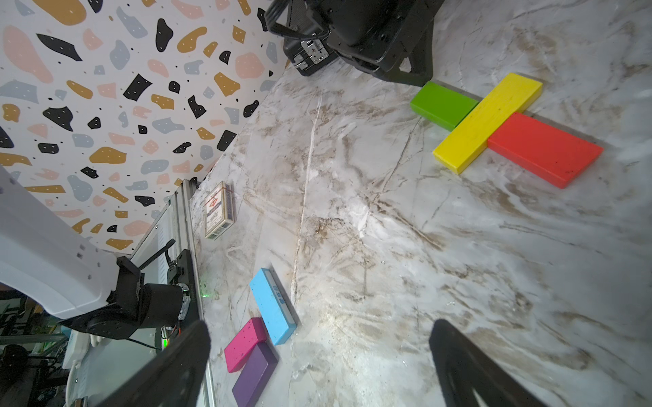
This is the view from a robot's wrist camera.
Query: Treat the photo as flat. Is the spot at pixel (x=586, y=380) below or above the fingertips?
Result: The spot at pixel (x=586, y=380) appears below the fingertips in the photo.
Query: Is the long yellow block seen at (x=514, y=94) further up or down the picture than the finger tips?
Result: In the picture, the long yellow block seen at (x=514, y=94) appears further up.
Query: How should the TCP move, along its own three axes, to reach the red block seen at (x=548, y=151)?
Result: The hand-frame displacement from the fingertips to the red block seen at (x=548, y=151) is 0.17 m right, 0.04 m up and 0.10 m forward.
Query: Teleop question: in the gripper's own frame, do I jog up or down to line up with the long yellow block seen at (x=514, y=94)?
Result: For pointing at the long yellow block seen at (x=514, y=94), the required vertical shift in gripper coordinates is up.
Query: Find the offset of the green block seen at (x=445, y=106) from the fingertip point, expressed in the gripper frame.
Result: The move is 0.12 m right, 0.07 m up and 0.18 m forward.
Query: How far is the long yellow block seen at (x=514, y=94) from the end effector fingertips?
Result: 0.24 m away.
